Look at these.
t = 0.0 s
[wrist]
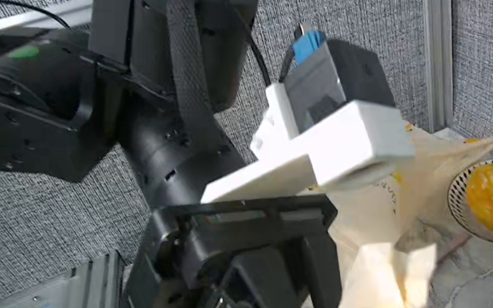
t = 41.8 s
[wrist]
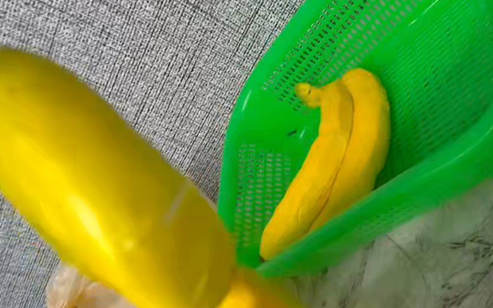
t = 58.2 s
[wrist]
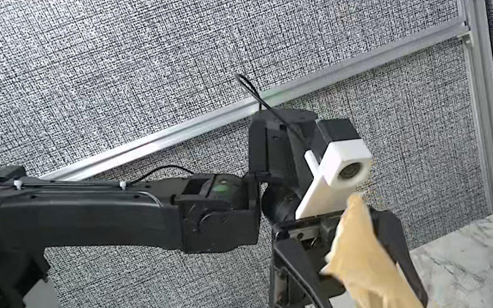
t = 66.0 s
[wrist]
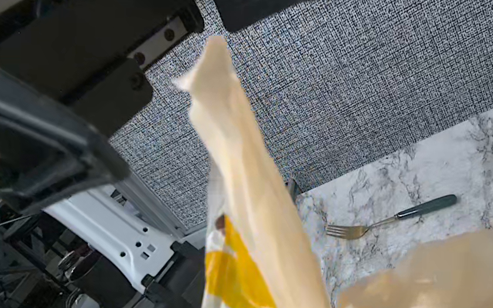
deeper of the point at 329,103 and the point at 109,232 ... The point at 329,103.
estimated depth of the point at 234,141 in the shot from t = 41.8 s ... 52.6 centimetres.
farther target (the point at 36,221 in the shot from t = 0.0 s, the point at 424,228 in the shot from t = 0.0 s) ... The point at 36,221 in the shot from t = 0.0 s.
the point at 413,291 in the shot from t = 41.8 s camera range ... 30.5 centimetres.
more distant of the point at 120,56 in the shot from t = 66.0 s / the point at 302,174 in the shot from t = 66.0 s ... The point at 302,174 in the shot from t = 66.0 s.
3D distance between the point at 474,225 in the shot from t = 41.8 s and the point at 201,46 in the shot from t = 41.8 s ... 43.5 centimetres.
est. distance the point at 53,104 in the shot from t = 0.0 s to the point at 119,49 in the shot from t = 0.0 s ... 4.4 centimetres.
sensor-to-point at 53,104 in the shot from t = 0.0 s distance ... 23.6 centimetres.
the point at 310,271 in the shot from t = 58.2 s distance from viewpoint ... 30.1 centimetres.
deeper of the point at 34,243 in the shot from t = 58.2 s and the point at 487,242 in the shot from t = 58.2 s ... The point at 487,242 in the shot from t = 58.2 s.
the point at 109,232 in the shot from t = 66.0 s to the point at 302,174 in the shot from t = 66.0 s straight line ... 42.1 centimetres.
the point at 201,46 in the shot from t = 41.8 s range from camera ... 58.8 centimetres.
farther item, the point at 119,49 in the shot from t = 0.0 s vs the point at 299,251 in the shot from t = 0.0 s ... The point at 119,49 in the shot from t = 0.0 s.
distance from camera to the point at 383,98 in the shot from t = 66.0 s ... 68.4 centimetres.
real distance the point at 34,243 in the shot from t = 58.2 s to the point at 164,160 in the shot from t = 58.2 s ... 38.3 centimetres.
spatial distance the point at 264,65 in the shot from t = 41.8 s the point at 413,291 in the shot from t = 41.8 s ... 30.8 centimetres.
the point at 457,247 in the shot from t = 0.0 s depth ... 54.4 centimetres.
